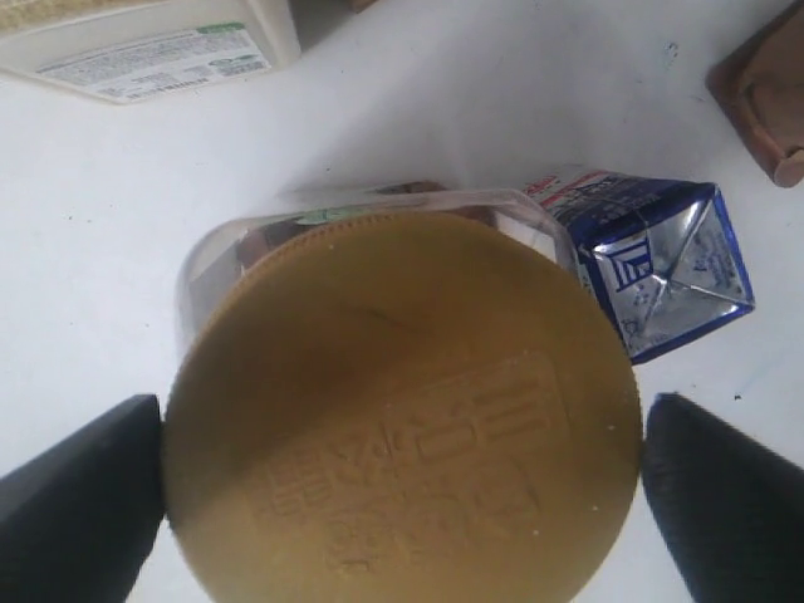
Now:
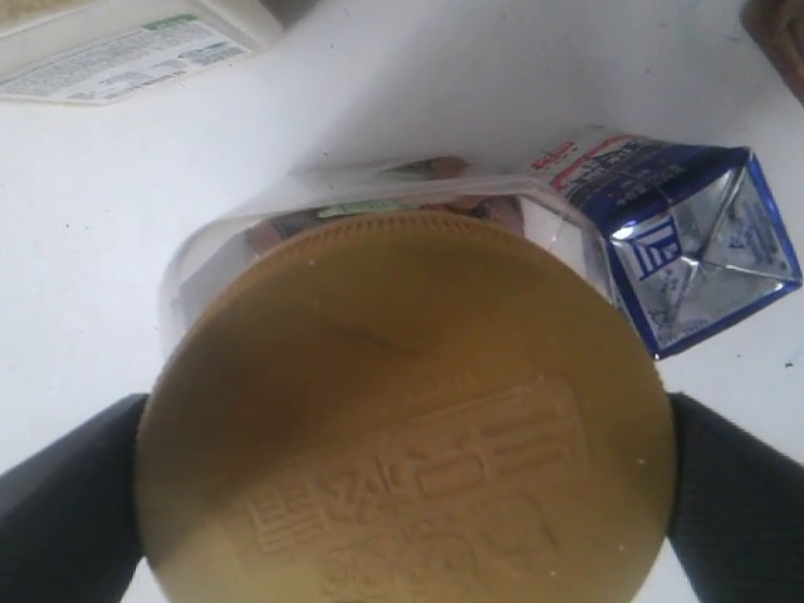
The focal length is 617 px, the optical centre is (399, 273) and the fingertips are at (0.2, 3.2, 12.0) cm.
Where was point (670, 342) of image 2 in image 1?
[638, 351]
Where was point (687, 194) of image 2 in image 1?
[661, 218]
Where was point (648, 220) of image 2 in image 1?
[626, 239]
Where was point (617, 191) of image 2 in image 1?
[600, 213]
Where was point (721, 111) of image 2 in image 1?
[686, 160]
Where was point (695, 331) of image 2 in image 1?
[661, 342]
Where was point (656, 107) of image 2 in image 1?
[628, 153]
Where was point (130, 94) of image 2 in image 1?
[150, 97]
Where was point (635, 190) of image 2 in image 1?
[616, 212]
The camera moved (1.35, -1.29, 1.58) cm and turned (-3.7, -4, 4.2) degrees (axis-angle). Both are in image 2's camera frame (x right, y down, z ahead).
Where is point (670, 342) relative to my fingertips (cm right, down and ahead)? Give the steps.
Same point in image 1: (638, 351)
Lens distortion: small
With the camera's turn undone = (638, 351) rotated by (3.7, 4, -4.2) degrees = (691, 293)
Shift in y = 293 - 342 = -49 px
Pixels from centre = 293 - 273 = 20 px
Depth = (focal length × move down - pixels from centre × move ahead) / shift = (617 × (-1.29) - 20 × 1.58) / (-49) = (-795.93 - 31.6) / (-49) = -827.53 / (-49) = 16.9 cm
Right of the camera = (x - centre x) × depth / focal length = (670 - 399) × 16.9 / 617 = 7.4 cm
Down from the camera = (y - centre y) × depth / focal length = (342 - 273) × 16.9 / 617 = 1.9 cm
From the fingertips = (right, down, depth) - fingertips = (7.4, 1.9, 16.9) - (0.2, 3.2, 12.0) = (7.2, -1.3, 4.9) cm
If I closed now, would that point be between the fingertips? no
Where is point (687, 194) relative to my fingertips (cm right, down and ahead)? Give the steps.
Same point in image 1: (661, 218)
Lens distortion: small
With the camera's turn undone = (661, 218) rotated by (3.7, 4, -4.2) degrees = (710, 154)
Shift in y = 154 - 194 = -40 px
Pixels from centre = 154 - 273 = -119 px
Depth = (focal length × move down - pixels from centre × move ahead) / shift = (617 × (-1.29) - (-119) × 1.58) / (-40) = (-795.93 - (-188.02)) / (-40) = -607.91 / (-40) = 15.2 cm
Right of the camera = (x - centre x) × depth / focal length = (687 - 399) × 15.2 / 617 = 7.1 cm
Down from the camera = (y - centre y) × depth / focal length = (194 - 273) × 15.2 / 617 = -1.9 cm
From the fingertips = (right, down, depth) - fingertips = (7.1, -1.9, 15.2) - (0.2, 3.2, 12.0) = (6.9, -5.1, 3.2) cm
If I closed now, would that point be between the fingertips? no
